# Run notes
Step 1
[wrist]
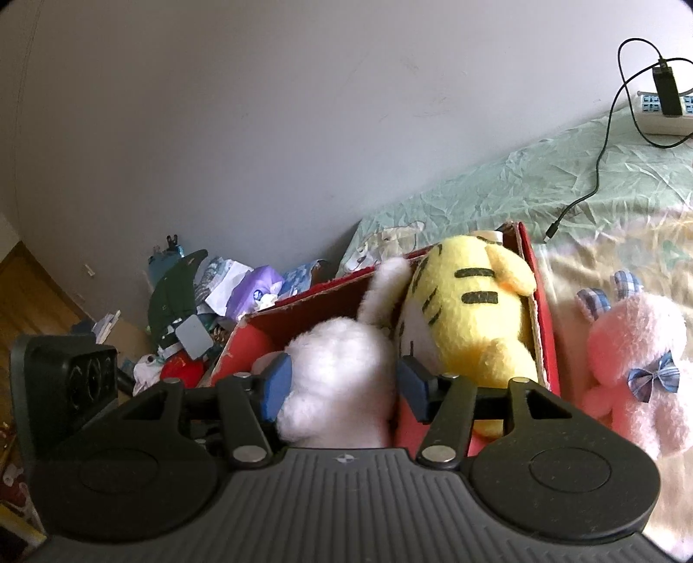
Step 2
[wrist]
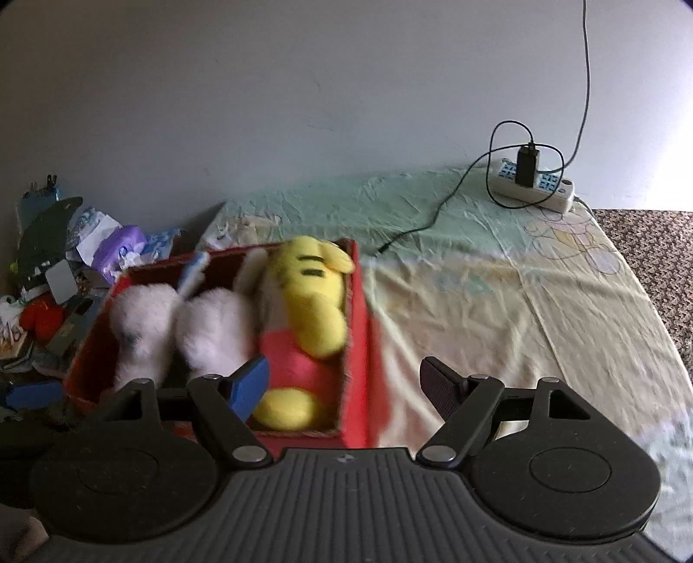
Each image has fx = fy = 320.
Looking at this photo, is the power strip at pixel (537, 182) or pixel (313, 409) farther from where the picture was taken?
The power strip at pixel (537, 182).
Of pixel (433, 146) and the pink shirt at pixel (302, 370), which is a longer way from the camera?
Pixel (433, 146).
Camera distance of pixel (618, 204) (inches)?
25.7 inches.
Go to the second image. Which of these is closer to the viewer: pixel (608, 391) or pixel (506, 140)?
Pixel (608, 391).
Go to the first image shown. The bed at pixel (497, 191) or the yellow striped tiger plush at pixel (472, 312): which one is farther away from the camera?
The bed.
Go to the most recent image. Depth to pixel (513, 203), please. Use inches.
20.6 inches.
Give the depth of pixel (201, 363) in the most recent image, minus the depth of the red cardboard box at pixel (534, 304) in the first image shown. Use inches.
2.8 inches.
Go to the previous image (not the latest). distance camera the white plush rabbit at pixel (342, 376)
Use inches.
6.3 inches.
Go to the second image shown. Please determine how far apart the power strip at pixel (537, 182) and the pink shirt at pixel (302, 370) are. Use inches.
21.2 inches.
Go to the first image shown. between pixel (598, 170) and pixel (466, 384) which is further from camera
Pixel (598, 170).
